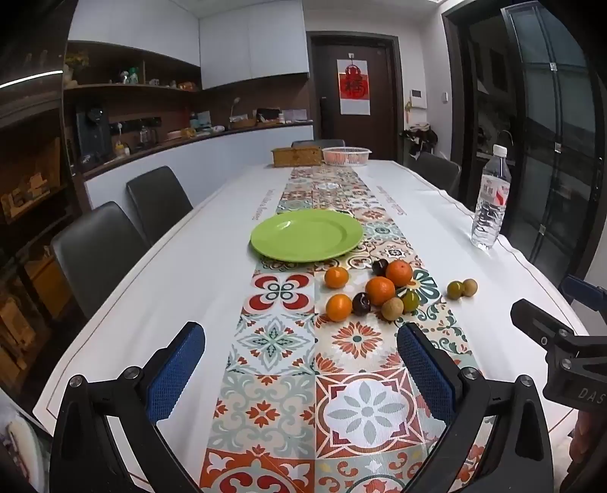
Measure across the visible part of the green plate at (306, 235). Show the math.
Real size ~ 21.4 cm
Opposite edges: (251, 235), (362, 235)
Size in the image = 362 - 251 = 111 px
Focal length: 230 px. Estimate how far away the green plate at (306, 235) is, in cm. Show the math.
Depth = focal length * real size / size in the image = 230 * 21.4 / 111 = 44.3 cm
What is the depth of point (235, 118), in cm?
200.5
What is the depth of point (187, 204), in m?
1.204
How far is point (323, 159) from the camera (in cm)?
117.0
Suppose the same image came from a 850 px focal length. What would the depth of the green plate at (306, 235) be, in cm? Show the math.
Depth = focal length * real size / size in the image = 850 * 21.4 / 111 = 163.9 cm
